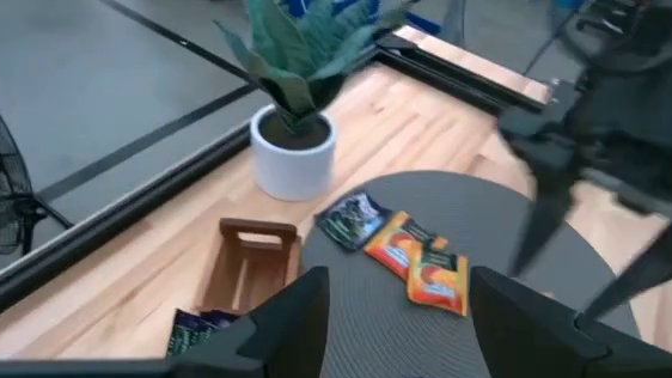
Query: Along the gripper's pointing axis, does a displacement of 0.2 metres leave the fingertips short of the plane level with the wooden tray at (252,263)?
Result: yep
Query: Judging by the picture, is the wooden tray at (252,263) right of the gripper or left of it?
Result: left
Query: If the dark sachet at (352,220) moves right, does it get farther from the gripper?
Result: nope
